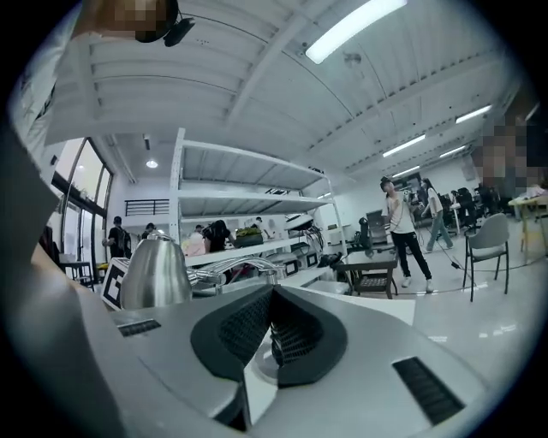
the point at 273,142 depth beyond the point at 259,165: 0.99 m
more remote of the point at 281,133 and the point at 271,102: The point at 281,133
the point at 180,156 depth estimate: 0.72 m
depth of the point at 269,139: 2.19 m
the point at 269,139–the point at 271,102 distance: 0.76 m
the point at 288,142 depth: 2.37 m
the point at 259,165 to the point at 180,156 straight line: 0.78 m
